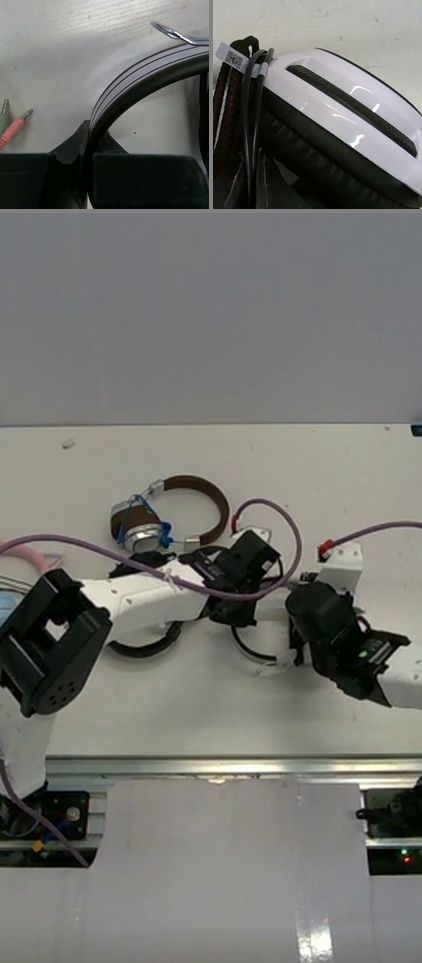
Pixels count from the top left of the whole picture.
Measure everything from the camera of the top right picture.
(1) depth of the headphones at pixel column 351, row 129
Solution: 0.127m.
(2) Tell me how far into the scene point column 248, row 79 sits, measured from the camera.
Solution: 0.129m.
(3) how far away is point column 215, row 125 from the camera in this shot
Solution: 0.135m.
